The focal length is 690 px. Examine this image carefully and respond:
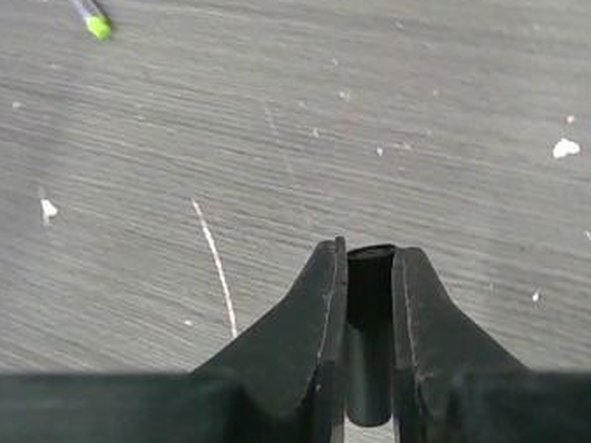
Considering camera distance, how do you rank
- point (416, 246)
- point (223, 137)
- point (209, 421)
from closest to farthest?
point (209, 421) < point (416, 246) < point (223, 137)

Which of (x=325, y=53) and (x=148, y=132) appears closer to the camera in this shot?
(x=325, y=53)

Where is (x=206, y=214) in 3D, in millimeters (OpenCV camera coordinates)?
(-44, -4, 354)

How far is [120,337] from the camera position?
371mm

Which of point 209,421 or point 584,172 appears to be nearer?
point 209,421

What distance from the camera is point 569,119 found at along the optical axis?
0.904 ft

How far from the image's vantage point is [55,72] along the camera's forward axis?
41.0 cm

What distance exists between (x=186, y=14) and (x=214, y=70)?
0.04m

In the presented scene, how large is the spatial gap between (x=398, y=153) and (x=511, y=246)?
0.216 feet

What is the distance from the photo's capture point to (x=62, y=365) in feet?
1.27

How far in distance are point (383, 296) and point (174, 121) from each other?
0.26 meters

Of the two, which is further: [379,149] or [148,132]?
[148,132]

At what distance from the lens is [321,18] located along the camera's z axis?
33.4 cm

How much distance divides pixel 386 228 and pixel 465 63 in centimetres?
8.2

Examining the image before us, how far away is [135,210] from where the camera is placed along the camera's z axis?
1.226 feet

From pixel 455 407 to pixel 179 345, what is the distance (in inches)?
12.74

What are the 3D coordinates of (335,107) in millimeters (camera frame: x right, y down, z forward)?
(19, -54, 326)

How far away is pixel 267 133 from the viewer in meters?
0.34

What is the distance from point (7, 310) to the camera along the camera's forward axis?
40.8cm

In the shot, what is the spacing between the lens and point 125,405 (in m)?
0.04

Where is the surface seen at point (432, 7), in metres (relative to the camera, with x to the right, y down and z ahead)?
(0.063, -0.099, 0.308)

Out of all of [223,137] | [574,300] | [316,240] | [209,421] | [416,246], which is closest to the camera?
[209,421]

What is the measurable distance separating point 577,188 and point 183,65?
0.21 metres
